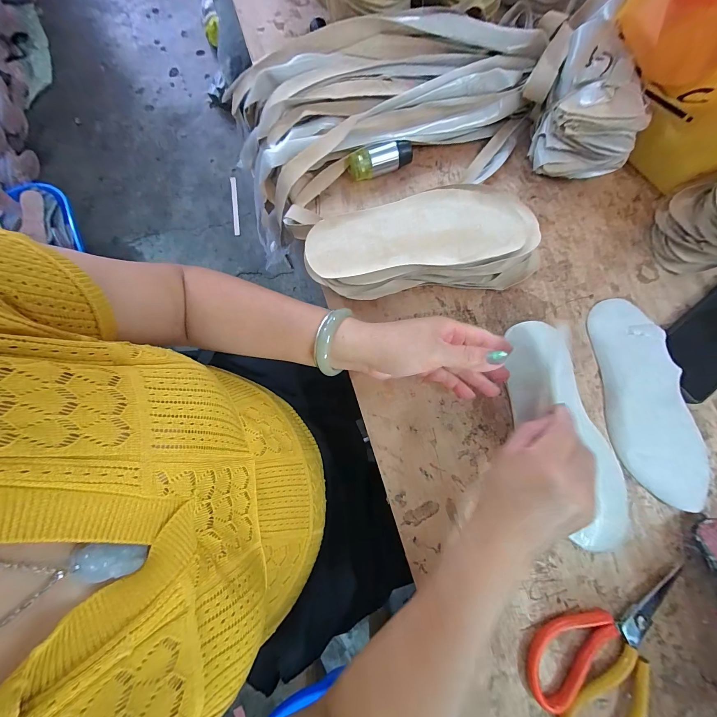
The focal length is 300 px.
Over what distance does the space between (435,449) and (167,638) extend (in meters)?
0.260

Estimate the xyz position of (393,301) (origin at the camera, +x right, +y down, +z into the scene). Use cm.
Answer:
(4.3, -7.0, 37.4)

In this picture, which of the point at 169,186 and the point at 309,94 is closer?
the point at 309,94

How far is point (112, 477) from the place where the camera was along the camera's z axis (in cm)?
17.2

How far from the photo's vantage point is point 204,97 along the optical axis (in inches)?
52.42

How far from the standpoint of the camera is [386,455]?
334 mm

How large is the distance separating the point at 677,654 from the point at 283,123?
0.724 meters

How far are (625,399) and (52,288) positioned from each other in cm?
52.9

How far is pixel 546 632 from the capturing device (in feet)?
0.981

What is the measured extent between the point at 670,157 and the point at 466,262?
314 mm

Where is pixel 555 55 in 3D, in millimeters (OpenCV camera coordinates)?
(237, -366, 368)

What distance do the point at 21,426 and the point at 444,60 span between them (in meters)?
0.547

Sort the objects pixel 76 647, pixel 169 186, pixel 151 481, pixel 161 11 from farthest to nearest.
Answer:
pixel 161 11 > pixel 169 186 > pixel 151 481 > pixel 76 647

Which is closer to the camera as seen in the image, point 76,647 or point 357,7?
point 76,647

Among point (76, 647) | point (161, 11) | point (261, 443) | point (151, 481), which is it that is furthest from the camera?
point (161, 11)

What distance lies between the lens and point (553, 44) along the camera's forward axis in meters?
0.371

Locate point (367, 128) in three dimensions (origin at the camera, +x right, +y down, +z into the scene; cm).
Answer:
(1.2, -29.1, 38.5)

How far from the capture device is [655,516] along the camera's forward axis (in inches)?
12.86

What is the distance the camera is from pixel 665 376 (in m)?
0.341

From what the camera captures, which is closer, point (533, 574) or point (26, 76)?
point (533, 574)

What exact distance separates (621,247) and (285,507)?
1.683 feet

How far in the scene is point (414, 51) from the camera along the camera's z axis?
387 millimetres

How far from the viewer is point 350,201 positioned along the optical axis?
40.6 centimetres
